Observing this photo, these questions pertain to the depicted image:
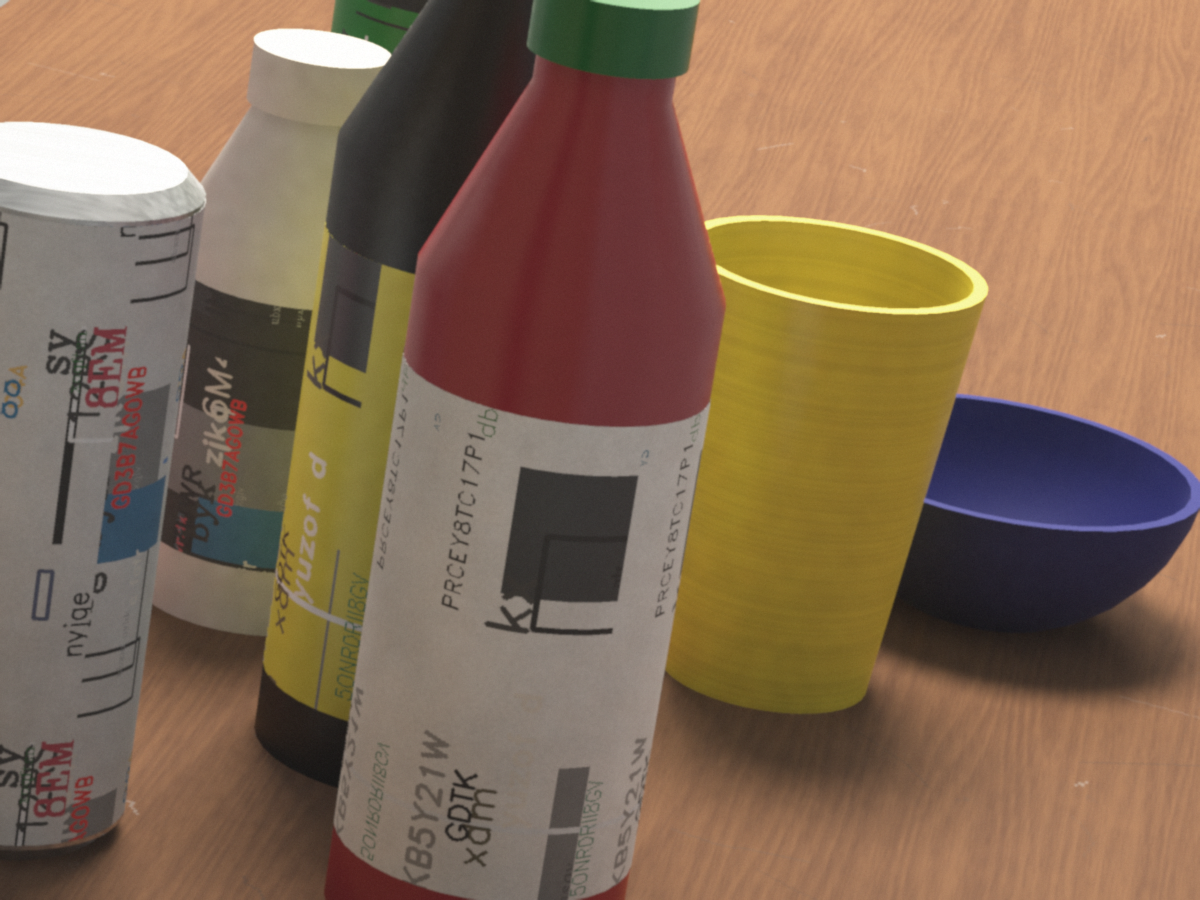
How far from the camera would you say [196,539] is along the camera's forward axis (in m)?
1.022

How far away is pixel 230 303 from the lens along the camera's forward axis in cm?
100.5

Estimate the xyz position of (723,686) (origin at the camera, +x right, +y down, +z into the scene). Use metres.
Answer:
(0.027, 0.052, 1.031)

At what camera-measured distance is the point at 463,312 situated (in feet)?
2.776

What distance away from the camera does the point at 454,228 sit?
2.800ft

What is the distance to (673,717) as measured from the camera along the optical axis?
3.343 feet

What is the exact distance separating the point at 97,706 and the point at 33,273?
89mm

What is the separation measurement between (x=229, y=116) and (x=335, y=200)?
0.509 m

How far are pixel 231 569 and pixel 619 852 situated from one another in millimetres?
166

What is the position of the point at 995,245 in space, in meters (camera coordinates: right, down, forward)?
(0.121, -0.063, 1.431)

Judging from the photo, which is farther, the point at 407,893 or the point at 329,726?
the point at 329,726

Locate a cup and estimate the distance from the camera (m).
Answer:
(815, 455), 1.005 m

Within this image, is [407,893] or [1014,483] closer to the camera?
[407,893]

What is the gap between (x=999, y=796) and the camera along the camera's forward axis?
3.296ft

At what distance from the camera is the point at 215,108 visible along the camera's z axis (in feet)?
4.730

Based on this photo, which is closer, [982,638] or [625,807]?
[625,807]

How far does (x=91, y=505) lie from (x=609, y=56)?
0.427 feet

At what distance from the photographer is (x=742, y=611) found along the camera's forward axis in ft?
3.356
